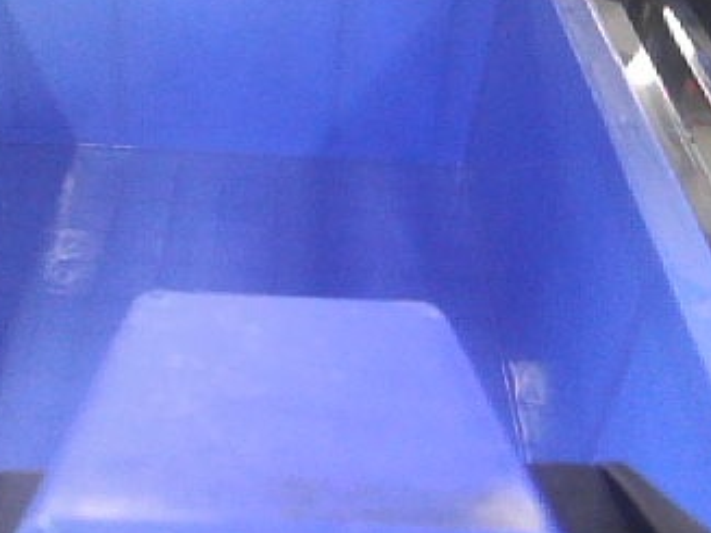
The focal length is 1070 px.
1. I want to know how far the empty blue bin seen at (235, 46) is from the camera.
25.7 inches
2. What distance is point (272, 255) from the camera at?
23.9 inches
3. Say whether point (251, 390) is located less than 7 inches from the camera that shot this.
Yes
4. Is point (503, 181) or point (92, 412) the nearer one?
Point (92, 412)
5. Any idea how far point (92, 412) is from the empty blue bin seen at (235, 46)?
23.1 inches
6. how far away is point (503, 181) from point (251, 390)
20.3 inches
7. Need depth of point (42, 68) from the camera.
25.6 inches
